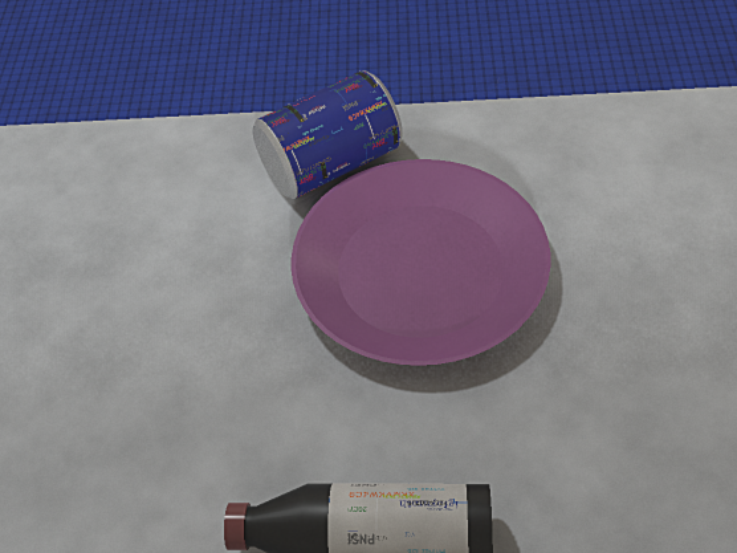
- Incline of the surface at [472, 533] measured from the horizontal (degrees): 30
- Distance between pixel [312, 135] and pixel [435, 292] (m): 0.163
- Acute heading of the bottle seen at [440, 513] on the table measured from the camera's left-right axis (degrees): 2
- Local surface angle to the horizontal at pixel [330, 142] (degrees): 54
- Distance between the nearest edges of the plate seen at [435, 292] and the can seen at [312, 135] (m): 0.008
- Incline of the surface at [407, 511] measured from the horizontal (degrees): 1
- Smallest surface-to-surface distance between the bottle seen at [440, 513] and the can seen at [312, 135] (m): 0.262
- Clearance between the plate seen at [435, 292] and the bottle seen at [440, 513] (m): 0.096
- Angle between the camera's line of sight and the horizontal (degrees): 53
